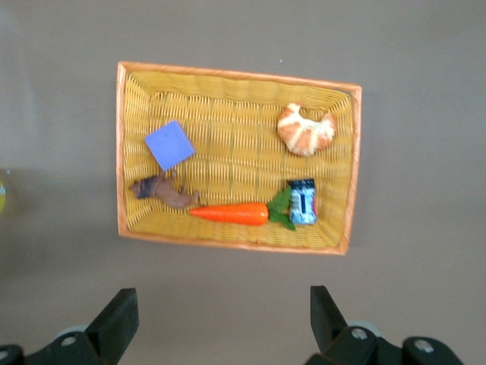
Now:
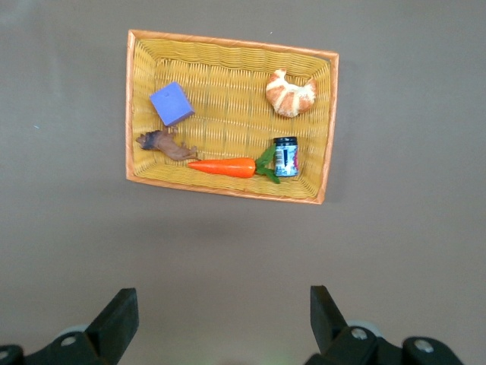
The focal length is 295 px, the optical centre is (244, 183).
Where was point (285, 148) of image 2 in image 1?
[302, 193]
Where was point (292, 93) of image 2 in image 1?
[309, 131]
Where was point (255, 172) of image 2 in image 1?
[268, 220]
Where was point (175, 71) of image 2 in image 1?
[173, 105]
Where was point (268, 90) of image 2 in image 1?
[281, 126]
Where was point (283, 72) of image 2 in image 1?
[298, 106]
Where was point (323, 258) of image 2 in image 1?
[345, 310]
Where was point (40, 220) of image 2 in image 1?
[13, 280]
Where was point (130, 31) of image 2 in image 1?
[121, 63]
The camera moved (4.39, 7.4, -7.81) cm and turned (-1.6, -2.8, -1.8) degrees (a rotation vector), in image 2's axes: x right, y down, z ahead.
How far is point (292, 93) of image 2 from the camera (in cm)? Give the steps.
Same point in image 1: (309, 131)
Lens distortion: small
Corrected for the turn = (309, 131) rotated by (1.6, 2.8, 1.8) degrees = (326, 124)
Disparity in x = 326 - 292 = 34 px
Pixels from centre = 326 - 244 = 82 px
Depth = (focal length * move right - pixels from centre * move ahead) / disparity = (295 * 4.39 - 82 * (-7.81)) / 34 = (1295.05 - (-640.42)) / 34 = 1935.47 / 34 = 56.9 cm
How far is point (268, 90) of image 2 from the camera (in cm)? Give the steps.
Same point in image 1: (281, 126)
Lens distortion: small
Corrected for the turn = (281, 126) rotated by (1.6, 2.8, 1.8) degrees = (298, 118)
Disparity in x = 298 - 268 = 30 px
Pixels from centre = 298 - 244 = 54 px
Depth = (focal length * move right - pixels from centre * move ahead) / disparity = (295 * 4.39 - 54 * (-7.81)) / 30 = (1295.05 - (-421.74)) / 30 = 1716.79 / 30 = 57.2 cm
